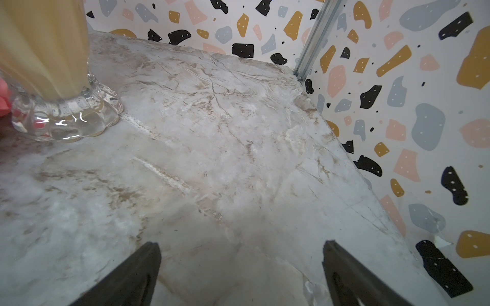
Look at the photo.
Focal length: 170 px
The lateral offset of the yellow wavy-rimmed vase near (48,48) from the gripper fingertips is 14 centimetres to the left.
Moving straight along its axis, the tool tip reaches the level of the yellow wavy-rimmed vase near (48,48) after 8 centimetres.
